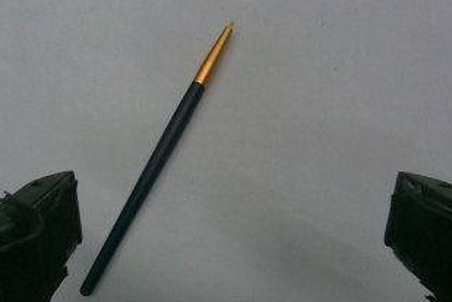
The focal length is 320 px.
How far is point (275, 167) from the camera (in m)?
0.15
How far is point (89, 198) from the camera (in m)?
0.15
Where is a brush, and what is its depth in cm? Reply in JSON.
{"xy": [158, 157], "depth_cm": 15.1}
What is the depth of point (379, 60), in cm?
15.6
